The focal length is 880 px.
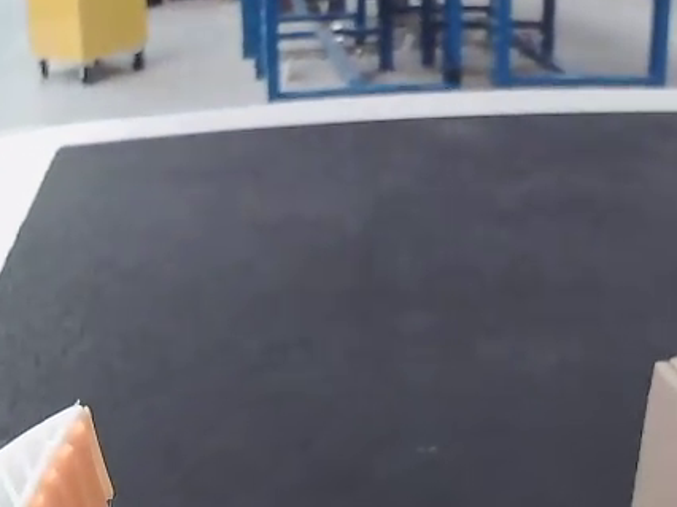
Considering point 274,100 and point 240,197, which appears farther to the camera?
point 274,100

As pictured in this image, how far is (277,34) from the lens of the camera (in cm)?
325.6

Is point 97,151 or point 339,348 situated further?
point 97,151

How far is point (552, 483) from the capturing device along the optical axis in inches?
16.21

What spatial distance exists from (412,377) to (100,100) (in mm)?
4042

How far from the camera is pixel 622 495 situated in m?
0.40

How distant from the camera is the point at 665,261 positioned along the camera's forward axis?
646 mm

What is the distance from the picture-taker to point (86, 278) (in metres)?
0.64

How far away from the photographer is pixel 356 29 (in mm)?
4763

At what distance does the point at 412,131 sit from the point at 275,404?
0.54 m

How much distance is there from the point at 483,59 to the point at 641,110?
3384 millimetres

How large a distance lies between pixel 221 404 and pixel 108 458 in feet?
0.25

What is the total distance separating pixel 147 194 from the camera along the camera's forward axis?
80.4 cm

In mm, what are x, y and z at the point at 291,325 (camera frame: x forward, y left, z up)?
(570, 31, -46)

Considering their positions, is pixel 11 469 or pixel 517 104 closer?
pixel 11 469

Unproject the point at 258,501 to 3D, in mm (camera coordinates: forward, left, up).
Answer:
(409, 41, -119)

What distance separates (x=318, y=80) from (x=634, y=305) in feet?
11.53

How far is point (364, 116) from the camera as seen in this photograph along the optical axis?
102.0 centimetres

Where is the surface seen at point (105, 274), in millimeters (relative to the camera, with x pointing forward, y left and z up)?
(651, 181, -15)

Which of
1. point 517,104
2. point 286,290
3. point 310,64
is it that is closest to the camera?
point 286,290

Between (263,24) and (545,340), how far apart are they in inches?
114.70

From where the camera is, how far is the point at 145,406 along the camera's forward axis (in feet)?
1.59

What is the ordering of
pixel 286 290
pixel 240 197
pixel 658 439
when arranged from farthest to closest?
pixel 240 197
pixel 286 290
pixel 658 439
